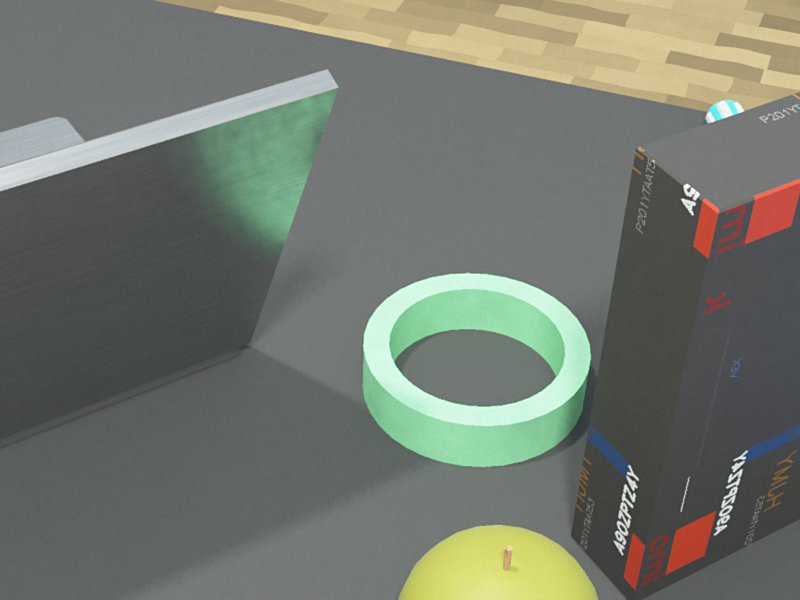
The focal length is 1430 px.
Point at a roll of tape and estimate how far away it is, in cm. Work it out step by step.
Position in the image: (471, 425)
Edges: (364, 352), (585, 388)
Apparent size = √((585 − 364)² + (388 − 352)²) = 224 px
Physical size ≈ 9.5 cm
Depth = focal length × physical size ÷ apparent size = 1430 × 9.5 ÷ 224 = 60.6 cm
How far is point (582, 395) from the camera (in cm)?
61.1
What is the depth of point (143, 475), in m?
0.586
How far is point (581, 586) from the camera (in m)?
0.478
